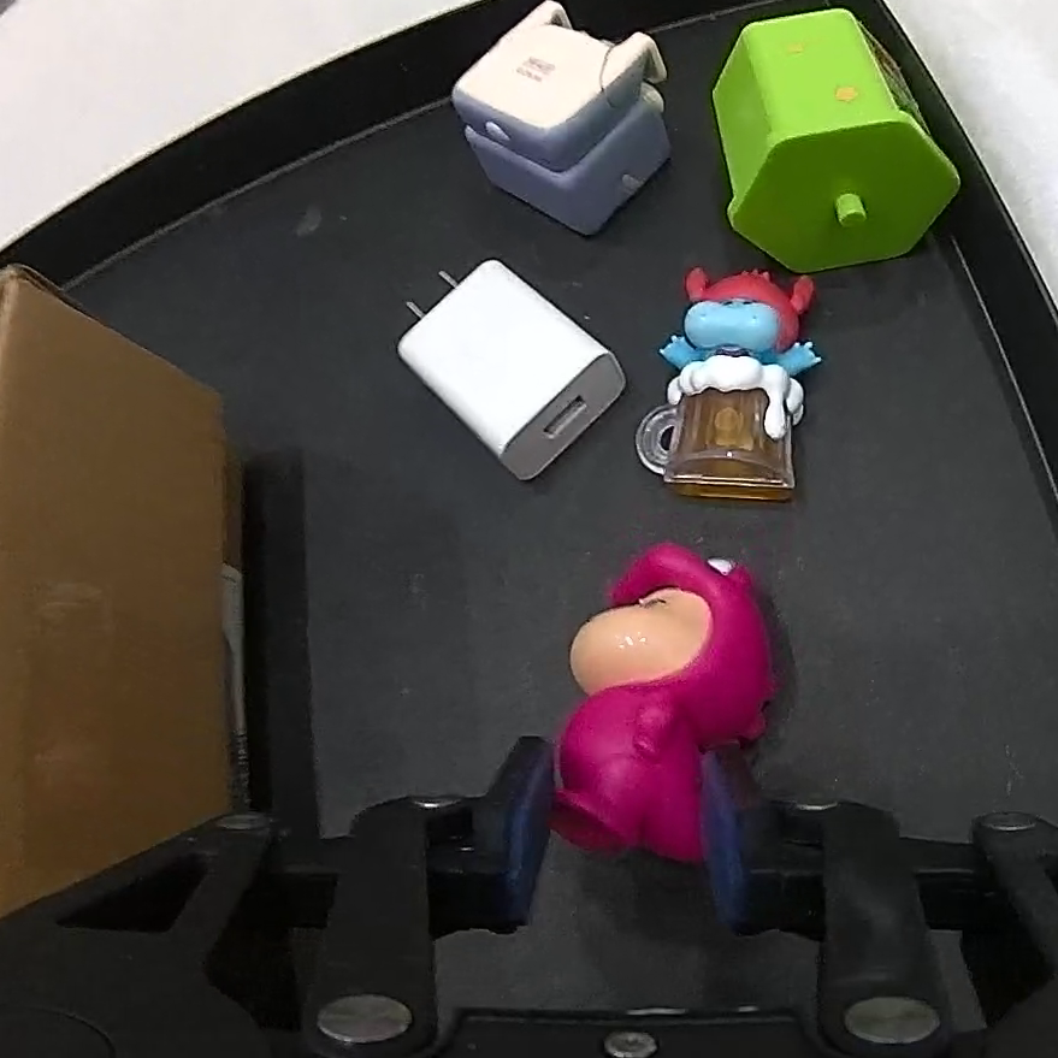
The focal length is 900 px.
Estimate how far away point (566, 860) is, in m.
0.20
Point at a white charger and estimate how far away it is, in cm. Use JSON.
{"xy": [507, 361], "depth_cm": 21.7}
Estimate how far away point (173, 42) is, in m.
0.34
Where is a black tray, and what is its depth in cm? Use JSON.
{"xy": [962, 579], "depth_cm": 19.6}
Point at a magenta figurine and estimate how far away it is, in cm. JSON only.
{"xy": [667, 606], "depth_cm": 17.7}
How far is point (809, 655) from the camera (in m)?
0.20
